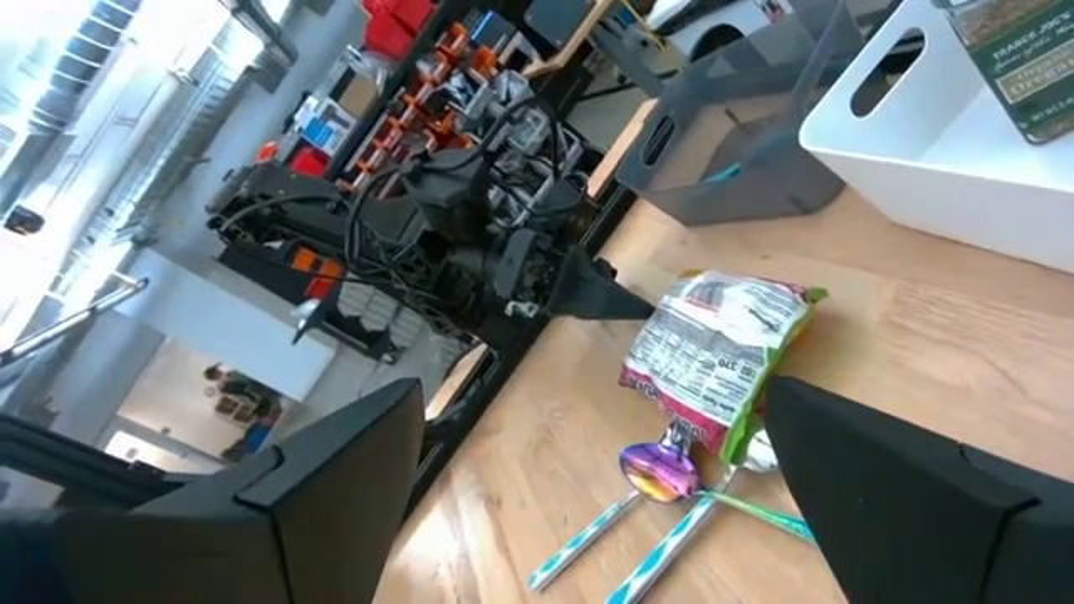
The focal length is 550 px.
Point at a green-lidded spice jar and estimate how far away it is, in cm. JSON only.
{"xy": [1016, 32], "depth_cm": 24.3}
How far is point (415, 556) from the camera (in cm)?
60.4
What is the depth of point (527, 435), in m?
0.554
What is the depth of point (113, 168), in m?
3.706
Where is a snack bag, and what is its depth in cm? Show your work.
Pixel: (722, 328)
Edge pixels: (679, 418), (751, 279)
Apparent span = sqrt((751 - 679)**2 + (418 - 279)**2) = 157 px
Actual span ~ 10.3 cm
Distance = focal length * actual span / apparent span = 550 * 10.3 / 157 = 36.1 cm
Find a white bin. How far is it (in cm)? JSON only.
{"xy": [903, 166], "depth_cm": 24.6}
